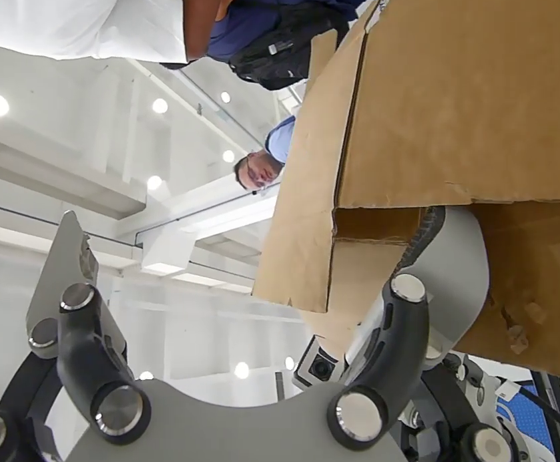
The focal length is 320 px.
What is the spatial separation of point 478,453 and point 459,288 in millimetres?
37

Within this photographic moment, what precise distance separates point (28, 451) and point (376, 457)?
73 millimetres

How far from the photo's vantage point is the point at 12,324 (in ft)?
8.619

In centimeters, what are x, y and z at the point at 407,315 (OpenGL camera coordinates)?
(3.0, -2.0, -8.1)

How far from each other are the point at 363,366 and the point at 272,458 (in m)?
0.030

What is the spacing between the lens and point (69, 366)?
0.067 metres

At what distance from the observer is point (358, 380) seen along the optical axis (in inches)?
2.79

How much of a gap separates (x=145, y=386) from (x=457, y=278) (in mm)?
80

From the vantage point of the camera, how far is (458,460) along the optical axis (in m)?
0.075

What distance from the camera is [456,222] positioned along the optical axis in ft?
0.330

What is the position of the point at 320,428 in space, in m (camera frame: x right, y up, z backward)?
(0.007, -0.035, -0.060)

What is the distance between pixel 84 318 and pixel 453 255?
9.9 cm

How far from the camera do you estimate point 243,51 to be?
1.012 m

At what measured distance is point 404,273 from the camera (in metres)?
0.091

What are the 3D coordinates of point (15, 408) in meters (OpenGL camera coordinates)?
(-0.063, -0.043, -0.073)

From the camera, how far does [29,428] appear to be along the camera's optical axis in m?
0.072

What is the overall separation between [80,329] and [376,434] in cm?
6.8

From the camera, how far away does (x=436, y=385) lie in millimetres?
93
